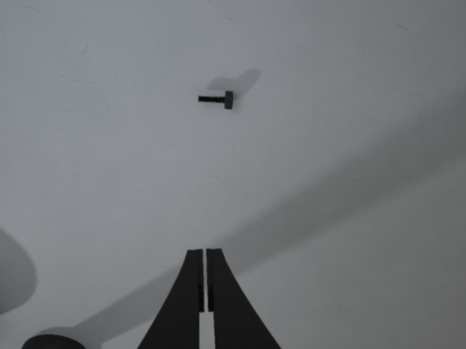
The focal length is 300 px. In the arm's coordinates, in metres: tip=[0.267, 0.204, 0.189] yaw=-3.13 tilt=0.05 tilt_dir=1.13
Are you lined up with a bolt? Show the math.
Bolt: at (220, 100)
Spot straight below the gripper: (204, 100)
Offset right in the picture ≈ 0.013 m
Offset up in the picture ≈ 0.002 m
Picture right, in the arm's axes = (cos(yaw), sin(yaw)) = (cos(-3.13), sin(-3.13)) = (-1.000, -0.012)
Picture up, in the arm's axes = (-sin(yaw), cos(yaw)) = (0.012, -1.000)
Move = offset right * picture right + offset up * picture up = 0.013 * (-1.000, -0.012) + 0.002 * (0.012, -1.000) = (-0.013, -0.002) m
Target = tip + move = (0.267, 0.204) + (-0.013, -0.002) = (0.254, 0.202) m
Length of the move = sqrt((-0.013)^2 + (-0.002)^2) = 0.013 m
Lined up (within 0.02 m)? 0.013 < 0.02, so yes
